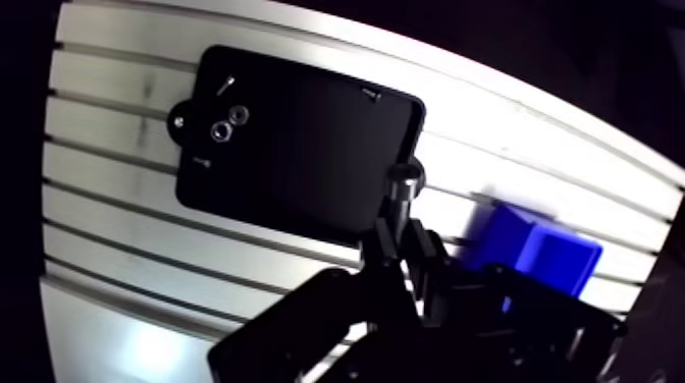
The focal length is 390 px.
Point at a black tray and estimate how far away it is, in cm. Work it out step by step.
Location: (296, 153)
Edge pixels: (276, 229), (316, 67)
Size in the image = sqrt((316 - 276)^2 + (229 - 67)^2) = 167 px
Physical size ≈ 15.3 cm
Depth = focal length * physical size / size in the image = 390 * 15.3 / 167 = 35.7 cm
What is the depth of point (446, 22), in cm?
34.2
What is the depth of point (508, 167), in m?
0.363
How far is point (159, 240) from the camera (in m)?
0.377
